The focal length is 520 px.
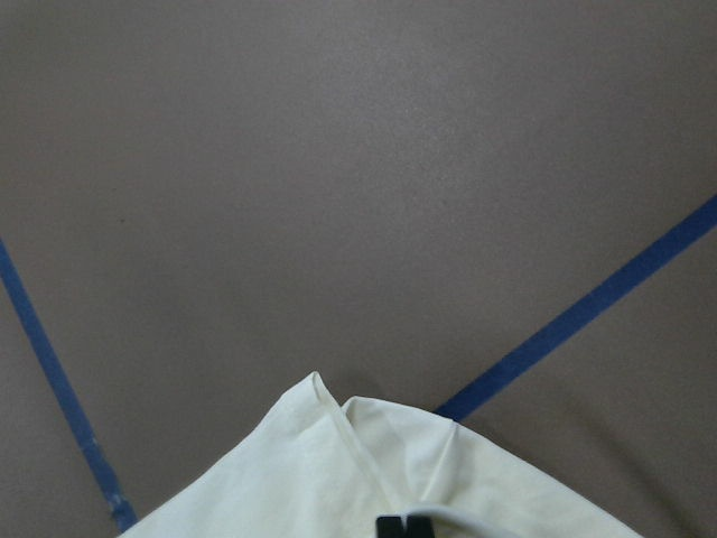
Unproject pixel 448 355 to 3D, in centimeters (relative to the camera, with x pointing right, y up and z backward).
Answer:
(4.0, -4.0, -23.2)

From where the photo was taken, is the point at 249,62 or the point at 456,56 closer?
the point at 456,56

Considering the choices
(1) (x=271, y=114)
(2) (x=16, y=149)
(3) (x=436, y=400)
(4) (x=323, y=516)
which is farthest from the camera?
(2) (x=16, y=149)

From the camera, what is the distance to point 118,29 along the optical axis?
327mm

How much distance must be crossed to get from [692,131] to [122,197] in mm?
292

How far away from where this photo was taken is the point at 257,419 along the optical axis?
0.242 meters

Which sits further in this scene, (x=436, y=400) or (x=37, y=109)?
(x=37, y=109)

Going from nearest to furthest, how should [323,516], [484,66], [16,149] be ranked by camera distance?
1. [323,516]
2. [484,66]
3. [16,149]

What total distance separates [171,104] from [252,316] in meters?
0.139

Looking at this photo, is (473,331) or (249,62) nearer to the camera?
(473,331)

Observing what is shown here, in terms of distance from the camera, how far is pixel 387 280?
0.810 ft

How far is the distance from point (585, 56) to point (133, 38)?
26.3cm

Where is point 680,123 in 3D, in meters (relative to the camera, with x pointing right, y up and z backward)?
(0.145, 0.065, -0.234)

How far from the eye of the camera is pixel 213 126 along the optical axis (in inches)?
11.50

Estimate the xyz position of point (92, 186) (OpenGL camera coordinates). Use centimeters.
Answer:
(-15.5, 4.7, -30.1)

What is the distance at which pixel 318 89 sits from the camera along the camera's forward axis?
0.926 ft

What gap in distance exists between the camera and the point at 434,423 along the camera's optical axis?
0.212 metres

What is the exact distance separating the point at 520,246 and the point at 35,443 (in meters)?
0.264

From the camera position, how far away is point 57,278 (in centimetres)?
29.0

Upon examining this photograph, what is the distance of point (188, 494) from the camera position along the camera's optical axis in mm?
237

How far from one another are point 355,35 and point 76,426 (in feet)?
0.835

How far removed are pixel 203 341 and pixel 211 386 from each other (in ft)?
0.075

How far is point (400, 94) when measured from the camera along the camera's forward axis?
0.886ft
